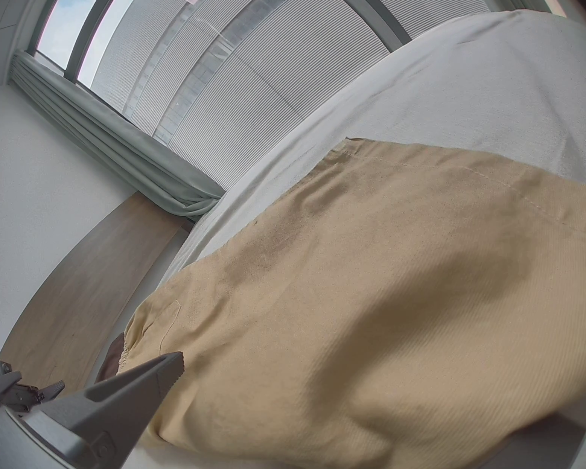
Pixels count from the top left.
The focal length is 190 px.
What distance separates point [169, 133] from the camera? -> Somewhere near 1.023 m.
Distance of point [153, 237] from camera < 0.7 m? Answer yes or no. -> no
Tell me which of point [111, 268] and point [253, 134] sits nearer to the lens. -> Should be point [111, 268].
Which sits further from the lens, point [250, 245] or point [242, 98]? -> Point [242, 98], I'd say.
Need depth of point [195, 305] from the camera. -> Around 0.169 m.
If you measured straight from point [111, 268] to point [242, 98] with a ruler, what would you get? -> It's about 1.122 m.
